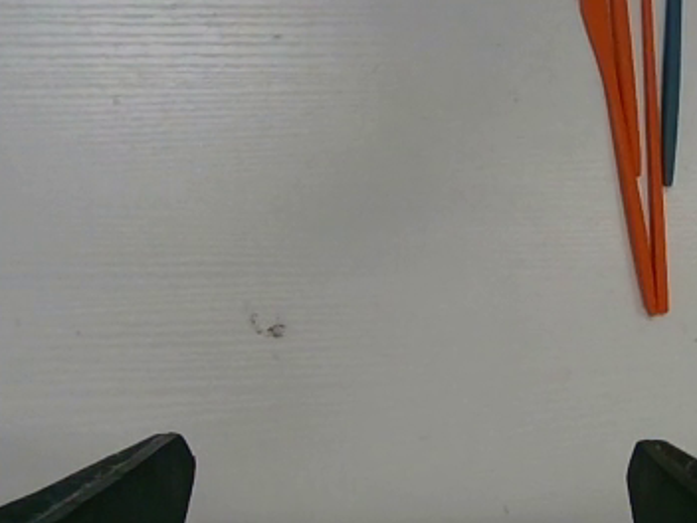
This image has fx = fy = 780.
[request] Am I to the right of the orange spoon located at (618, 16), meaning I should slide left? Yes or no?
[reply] No
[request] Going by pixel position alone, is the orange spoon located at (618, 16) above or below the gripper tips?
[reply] Above
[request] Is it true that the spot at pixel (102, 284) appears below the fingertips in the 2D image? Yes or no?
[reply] No
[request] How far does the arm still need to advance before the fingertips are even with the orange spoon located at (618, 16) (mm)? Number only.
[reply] 281
